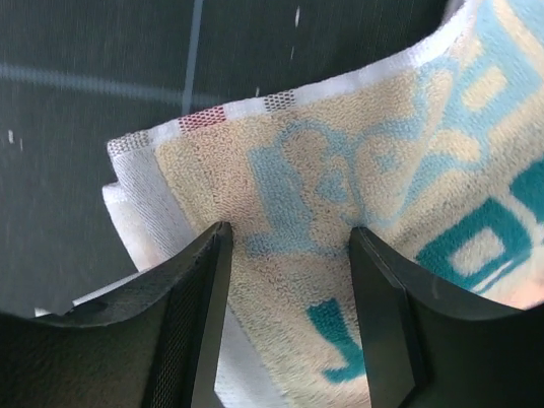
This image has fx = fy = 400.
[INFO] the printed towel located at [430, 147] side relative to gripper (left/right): Right.
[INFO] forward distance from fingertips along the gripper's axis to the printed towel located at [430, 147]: 0.02 meters.
